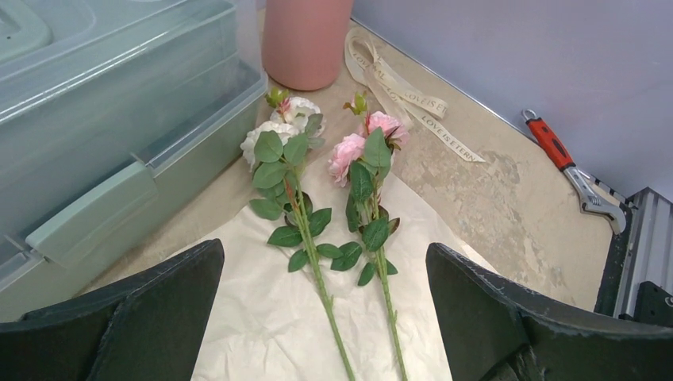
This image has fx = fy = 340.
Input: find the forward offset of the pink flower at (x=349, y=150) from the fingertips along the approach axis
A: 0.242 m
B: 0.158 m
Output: A
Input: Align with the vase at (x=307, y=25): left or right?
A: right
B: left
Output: B
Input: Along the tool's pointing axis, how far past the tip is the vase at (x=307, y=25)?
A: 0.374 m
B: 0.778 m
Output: A
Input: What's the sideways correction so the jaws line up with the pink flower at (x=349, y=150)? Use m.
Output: right by 0.018 m
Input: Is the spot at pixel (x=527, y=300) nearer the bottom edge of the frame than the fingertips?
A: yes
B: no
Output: A
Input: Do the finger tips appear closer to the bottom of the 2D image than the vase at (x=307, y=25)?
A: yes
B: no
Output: A
